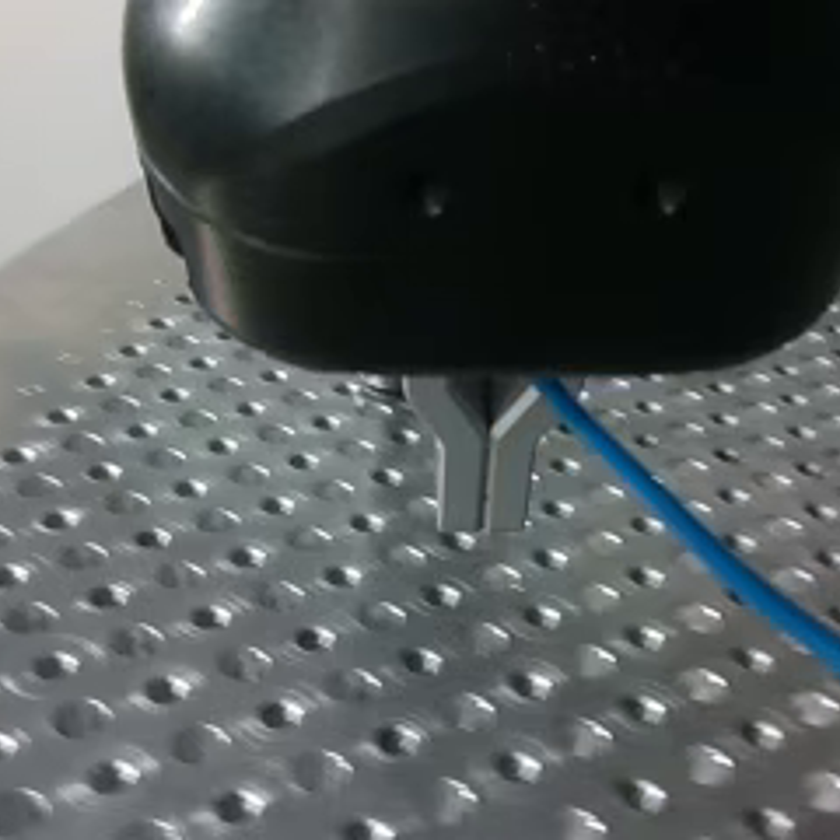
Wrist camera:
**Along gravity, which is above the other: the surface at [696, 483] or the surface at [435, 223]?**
surface at [435, 223]

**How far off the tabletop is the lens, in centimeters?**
13

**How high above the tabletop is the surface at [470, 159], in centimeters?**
11

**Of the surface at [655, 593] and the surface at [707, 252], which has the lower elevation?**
surface at [655, 593]

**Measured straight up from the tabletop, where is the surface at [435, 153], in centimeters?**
11

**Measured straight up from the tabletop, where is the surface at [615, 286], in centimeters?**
10

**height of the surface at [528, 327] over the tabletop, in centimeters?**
9

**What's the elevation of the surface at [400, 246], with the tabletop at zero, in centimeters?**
10

